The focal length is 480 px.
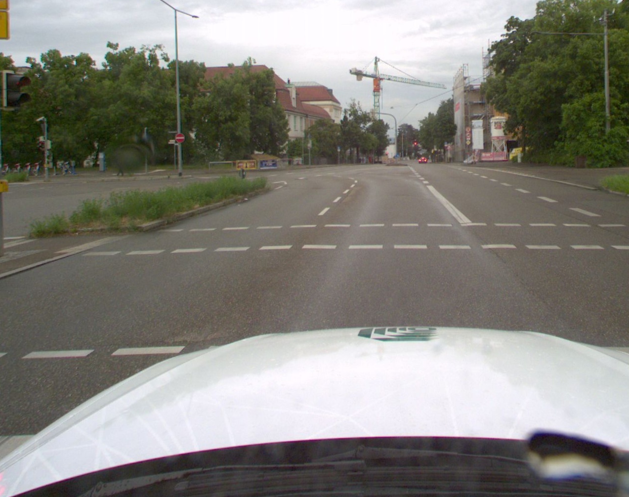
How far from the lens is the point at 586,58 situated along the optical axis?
105 ft

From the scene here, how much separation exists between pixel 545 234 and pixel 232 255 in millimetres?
5273

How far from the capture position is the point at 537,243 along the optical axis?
7386 millimetres

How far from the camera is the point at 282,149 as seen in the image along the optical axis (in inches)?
2563

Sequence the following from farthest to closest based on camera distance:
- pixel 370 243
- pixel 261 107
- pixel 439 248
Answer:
pixel 261 107
pixel 370 243
pixel 439 248

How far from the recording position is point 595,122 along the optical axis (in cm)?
2999

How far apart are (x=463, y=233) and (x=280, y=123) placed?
54.0m

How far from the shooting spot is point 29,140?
171ft

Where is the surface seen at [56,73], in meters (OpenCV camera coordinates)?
(-26.89, -18.44, 52.90)

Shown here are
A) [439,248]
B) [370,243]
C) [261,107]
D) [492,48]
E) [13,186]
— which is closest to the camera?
[439,248]

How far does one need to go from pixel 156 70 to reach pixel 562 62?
1590 inches

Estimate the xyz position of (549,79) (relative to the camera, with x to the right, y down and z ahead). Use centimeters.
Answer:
(1818, -1254, 3319)

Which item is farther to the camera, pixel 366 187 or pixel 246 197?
pixel 366 187

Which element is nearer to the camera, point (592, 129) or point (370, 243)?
point (370, 243)

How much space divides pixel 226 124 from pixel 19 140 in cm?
1950

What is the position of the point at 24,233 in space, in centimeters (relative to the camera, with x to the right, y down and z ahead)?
(-625, -46, 1188)

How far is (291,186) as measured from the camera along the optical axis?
71.9 ft

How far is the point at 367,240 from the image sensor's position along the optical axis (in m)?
8.10

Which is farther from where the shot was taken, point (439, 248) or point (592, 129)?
point (592, 129)

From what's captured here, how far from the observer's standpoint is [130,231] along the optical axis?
10.6 m

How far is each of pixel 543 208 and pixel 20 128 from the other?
5363 cm

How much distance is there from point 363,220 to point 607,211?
20.1 feet

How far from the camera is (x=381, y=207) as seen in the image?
12687mm
